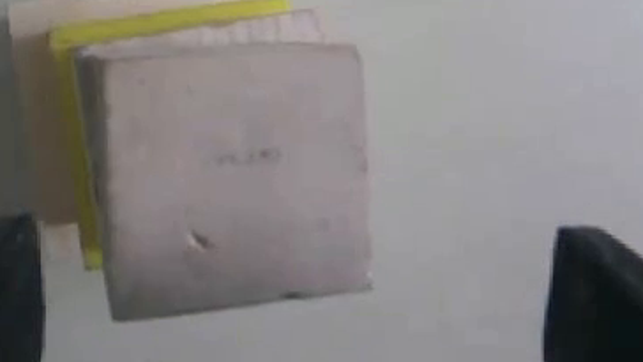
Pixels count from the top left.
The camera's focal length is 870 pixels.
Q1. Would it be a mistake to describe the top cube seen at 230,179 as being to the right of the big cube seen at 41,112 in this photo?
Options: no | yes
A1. no

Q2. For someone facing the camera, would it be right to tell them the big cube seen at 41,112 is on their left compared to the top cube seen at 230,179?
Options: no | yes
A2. no

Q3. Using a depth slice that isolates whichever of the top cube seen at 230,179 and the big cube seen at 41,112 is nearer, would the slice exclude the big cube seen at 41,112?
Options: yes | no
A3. yes

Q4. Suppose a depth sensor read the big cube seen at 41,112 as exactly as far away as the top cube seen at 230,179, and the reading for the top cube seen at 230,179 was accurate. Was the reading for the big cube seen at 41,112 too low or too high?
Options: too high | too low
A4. too low

